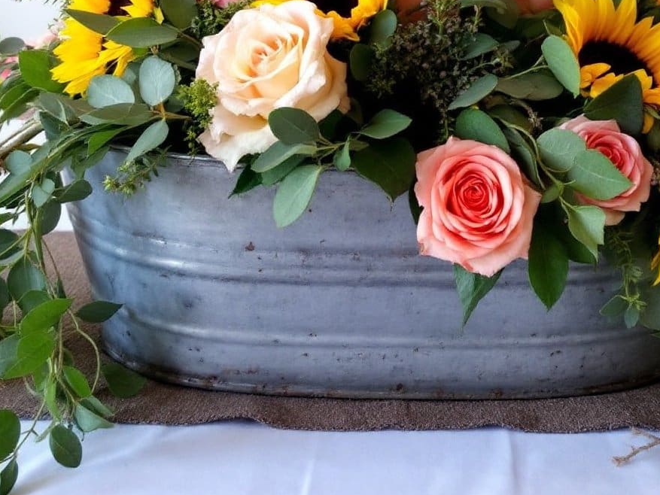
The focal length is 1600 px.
The real-world width of the peach rose located at 268,75 is close to 10.9 cm.
The estimated width of the pink rose located at 473,206 is 7.1 cm.
Measured across, the green leaf located at 548,257 comes to 2.5 cm.
The galvanized metal tub sits 107.8 cm from the camera.
